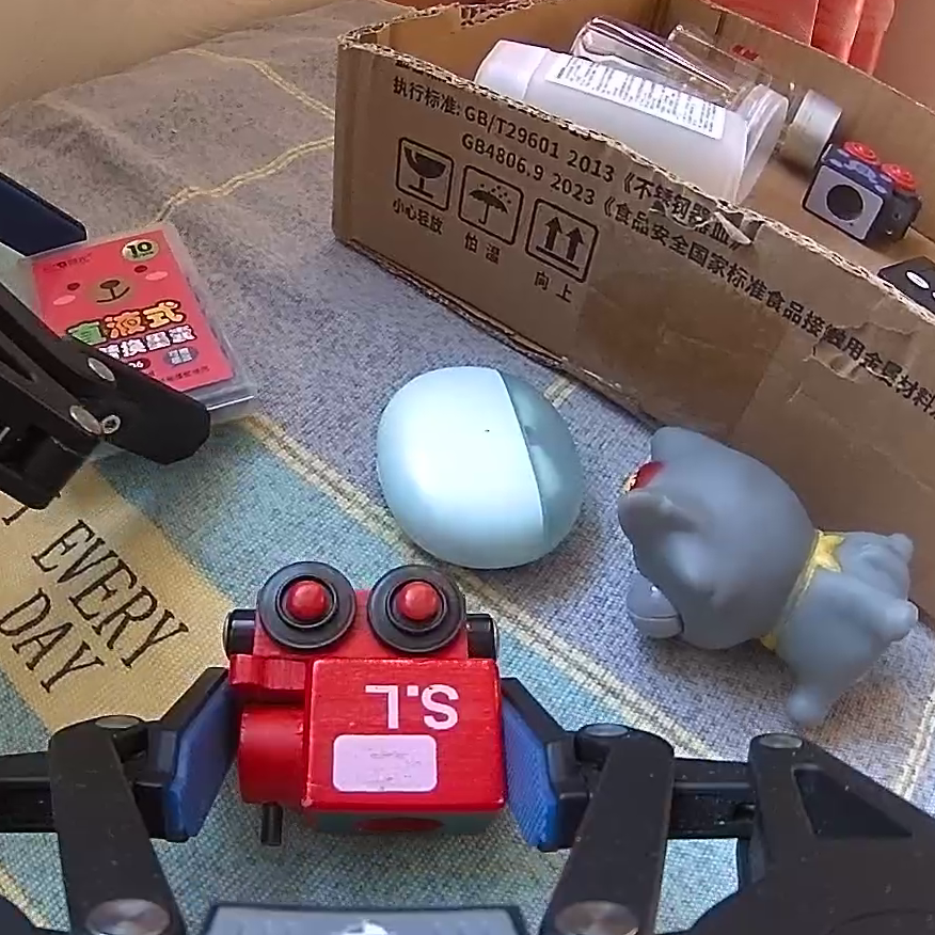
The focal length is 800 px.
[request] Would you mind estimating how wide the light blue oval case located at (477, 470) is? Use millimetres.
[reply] 52 mm
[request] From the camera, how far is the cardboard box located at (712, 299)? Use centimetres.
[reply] 18.7 cm
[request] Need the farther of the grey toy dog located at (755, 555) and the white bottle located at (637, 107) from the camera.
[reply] the white bottle
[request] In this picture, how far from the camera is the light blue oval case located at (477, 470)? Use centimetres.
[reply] 18.9 cm
